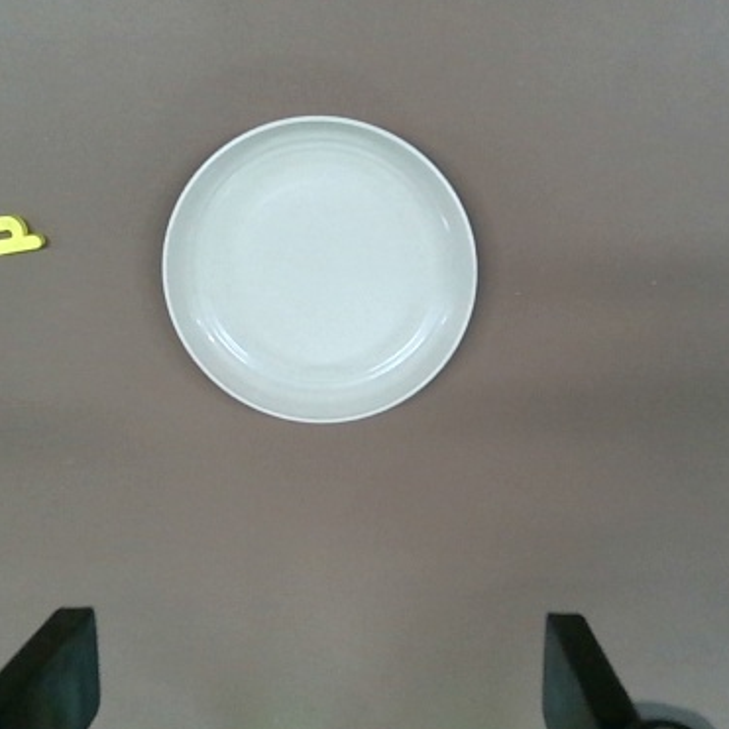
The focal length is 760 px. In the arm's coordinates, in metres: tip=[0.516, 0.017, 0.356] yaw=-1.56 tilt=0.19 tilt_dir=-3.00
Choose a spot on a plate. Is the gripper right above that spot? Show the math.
Plate: pixel (323, 262)
Where the gripper would land: (342, 284)
Offset right in the image ≈ -0.013 m
Offset up in the image ≈ 0.014 m
Image right, in the arm's axes = (cos(yaw), sin(yaw)) = (cos(-1.56), sin(-1.56)) = (0.011, -1.000)
Image up, in the arm's axes = (-sin(yaw), cos(yaw)) = (1.000, 0.011)
Move = offset right · image right + offset up · image up = -0.013 · (0.011, -1.000) + 0.014 · (1.000, 0.011) = (0.014, 0.013) m
New position = tip + move = (0.516, 0.017) + (0.014, 0.013) = (0.530, 0.030) m
Distance to move = √(0.014² + 0.013²) = 0.019 m
Lined up (within 0.02 m)? 0.019 < 0.02, so yes
